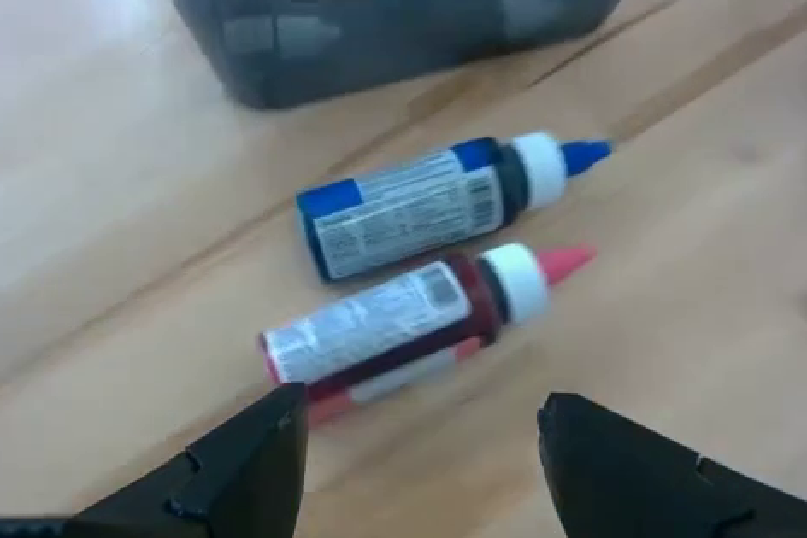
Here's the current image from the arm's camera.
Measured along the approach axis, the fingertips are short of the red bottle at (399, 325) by 3 in.
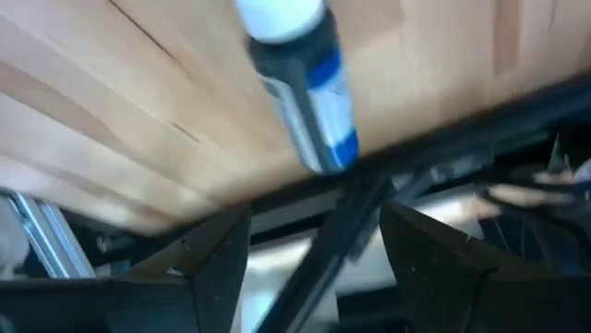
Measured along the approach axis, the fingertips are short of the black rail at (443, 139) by 3 in.
